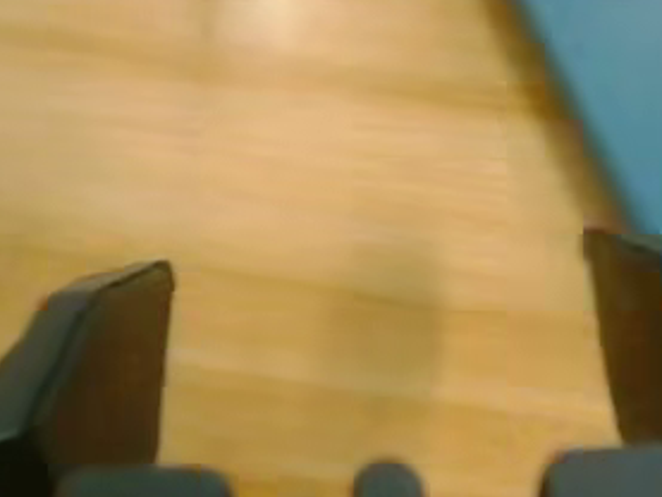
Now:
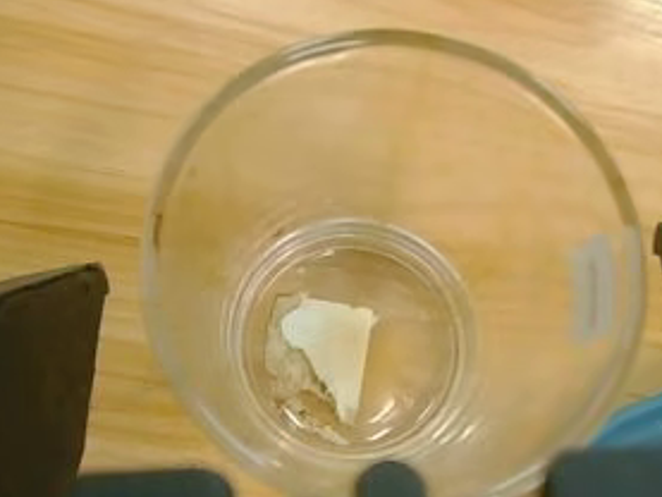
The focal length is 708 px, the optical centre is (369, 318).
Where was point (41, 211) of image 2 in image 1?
out of view
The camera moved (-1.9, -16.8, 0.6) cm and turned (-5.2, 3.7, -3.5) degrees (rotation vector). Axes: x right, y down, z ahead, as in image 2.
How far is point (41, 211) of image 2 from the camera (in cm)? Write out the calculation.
Match in image 1: out of view, so can't triangulate
Depth by eye ≈ 17.6 cm
